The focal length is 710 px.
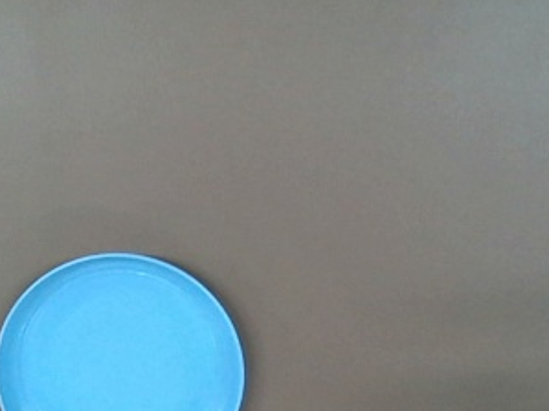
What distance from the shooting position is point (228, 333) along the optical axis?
552mm

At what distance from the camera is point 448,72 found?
1.865ft

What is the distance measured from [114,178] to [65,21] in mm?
124

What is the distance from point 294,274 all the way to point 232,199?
0.078 metres

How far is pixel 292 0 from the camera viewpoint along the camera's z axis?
0.556m

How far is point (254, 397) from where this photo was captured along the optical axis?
0.576 metres

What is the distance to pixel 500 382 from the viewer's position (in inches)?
23.22

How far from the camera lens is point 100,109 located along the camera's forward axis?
0.551 m

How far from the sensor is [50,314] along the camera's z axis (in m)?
0.550

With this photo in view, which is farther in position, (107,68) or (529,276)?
(529,276)

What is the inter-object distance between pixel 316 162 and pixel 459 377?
0.698 ft

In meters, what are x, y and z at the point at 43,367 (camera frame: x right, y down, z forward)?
(-0.188, 0.132, 0.554)

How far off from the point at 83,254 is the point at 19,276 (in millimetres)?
56

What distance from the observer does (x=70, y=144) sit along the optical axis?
55.1cm

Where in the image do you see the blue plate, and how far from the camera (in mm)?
(120, 371), 559 mm

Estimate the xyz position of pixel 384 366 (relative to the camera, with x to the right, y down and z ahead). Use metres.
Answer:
(0.090, 0.132, 0.582)
